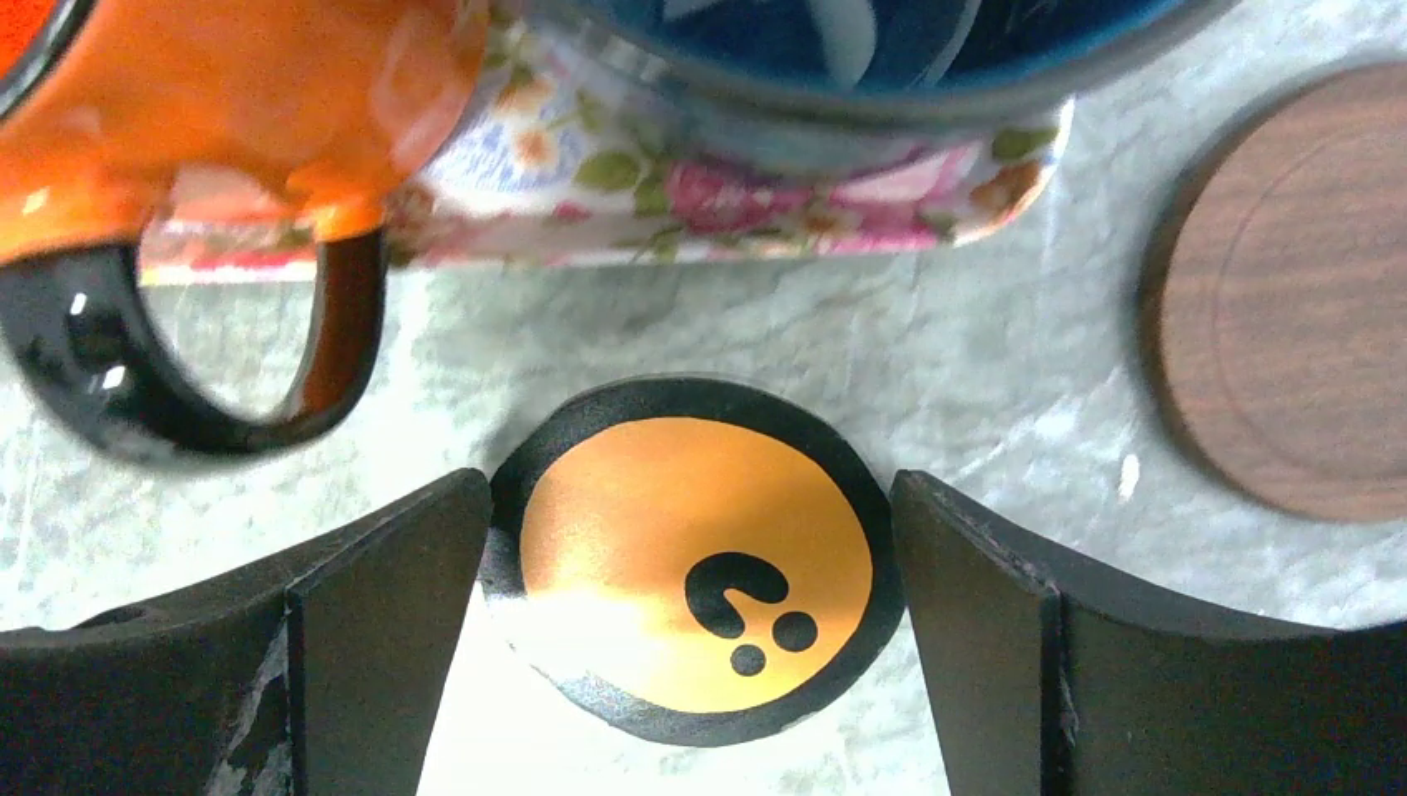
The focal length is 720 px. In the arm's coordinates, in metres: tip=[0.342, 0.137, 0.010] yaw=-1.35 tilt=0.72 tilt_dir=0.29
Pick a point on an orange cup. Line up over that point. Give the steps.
Orange cup: pixel (216, 118)
Spot straight below the gripper: (688, 484)
Error right in the picture ≈ -0.044 m
Error up in the picture ≈ 0.059 m
Picture right, in the arm's axes = (cos(yaw), sin(yaw)) = (cos(-1.35), sin(-1.35)) = (0.219, -0.976)
Picture up, in the arm's axes = (-sin(yaw), cos(yaw)) = (0.976, 0.219)
Move = error right × picture right + error up × picture up = -0.044 × (0.219, -0.976) + 0.059 × (0.976, 0.219) = (0.048, 0.056) m
Goal = tip + move = (0.342, 0.137) + (0.048, 0.056) = (0.390, 0.193) m
Distance to move = √(0.048² + 0.056²) = 0.074 m
Lined up already (within 0.02 m)? 0.074 ≥ 0.02, so no
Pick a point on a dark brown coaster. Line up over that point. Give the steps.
Dark brown coaster: pixel (1285, 299)
Spot straight below the gripper: (688, 484)
Error right in the picture ≈ 0.118 m
Error up in the picture ≈ 0.039 m
Picture right, in the arm's axes = (cos(yaw), sin(yaw)) = (cos(-1.35), sin(-1.35)) = (0.219, -0.976)
Picture up, in the arm's axes = (-sin(yaw), cos(yaw)) = (0.976, 0.219)
Move = error right × picture right + error up × picture up = 0.118 × (0.219, -0.976) + 0.039 × (0.976, 0.219) = (0.064, -0.107) m
Goal = tip + move = (0.342, 0.137) + (0.064, -0.107) = (0.406, 0.030) m
Distance to move = √(0.064² + (-0.107)²) = 0.125 m
Lined up already (within 0.02 m)? 0.125 ≥ 0.02, so no
